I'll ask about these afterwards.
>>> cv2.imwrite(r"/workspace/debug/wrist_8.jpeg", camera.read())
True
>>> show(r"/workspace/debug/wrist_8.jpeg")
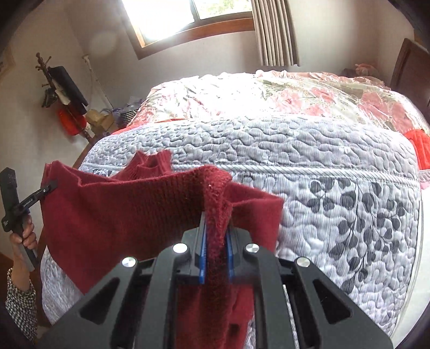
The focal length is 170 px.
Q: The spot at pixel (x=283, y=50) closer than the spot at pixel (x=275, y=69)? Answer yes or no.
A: yes
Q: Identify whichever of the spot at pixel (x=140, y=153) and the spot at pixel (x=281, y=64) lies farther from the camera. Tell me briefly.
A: The spot at pixel (x=281, y=64) is further away.
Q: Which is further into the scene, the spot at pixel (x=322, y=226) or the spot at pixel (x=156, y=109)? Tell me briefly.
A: It would be the spot at pixel (x=156, y=109).
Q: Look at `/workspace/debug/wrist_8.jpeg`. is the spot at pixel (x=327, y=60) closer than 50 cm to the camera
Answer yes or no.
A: no
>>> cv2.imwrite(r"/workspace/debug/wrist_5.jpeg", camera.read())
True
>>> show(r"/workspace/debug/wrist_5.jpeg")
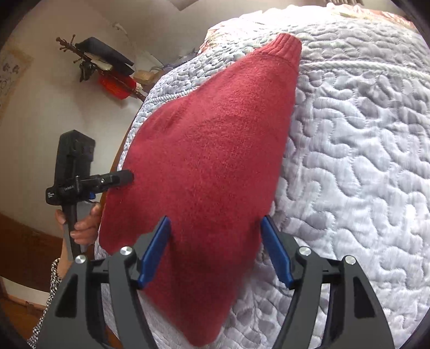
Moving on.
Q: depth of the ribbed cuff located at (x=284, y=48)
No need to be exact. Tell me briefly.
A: 15 cm or so.
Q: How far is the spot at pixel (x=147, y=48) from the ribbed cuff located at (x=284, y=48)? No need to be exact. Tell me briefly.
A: It's about 256 cm.
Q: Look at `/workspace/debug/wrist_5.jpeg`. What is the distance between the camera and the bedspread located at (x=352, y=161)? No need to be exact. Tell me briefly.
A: The depth is 12 cm.
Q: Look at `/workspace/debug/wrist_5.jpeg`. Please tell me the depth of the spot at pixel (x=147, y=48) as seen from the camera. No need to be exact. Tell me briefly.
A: About 177 cm from the camera.
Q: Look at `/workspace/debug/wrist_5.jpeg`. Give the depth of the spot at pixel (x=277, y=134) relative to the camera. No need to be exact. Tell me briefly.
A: It's 15 cm away.
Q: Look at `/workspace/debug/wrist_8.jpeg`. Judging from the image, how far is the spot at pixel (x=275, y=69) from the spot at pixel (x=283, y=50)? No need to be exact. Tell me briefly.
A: Looks like 22 cm.
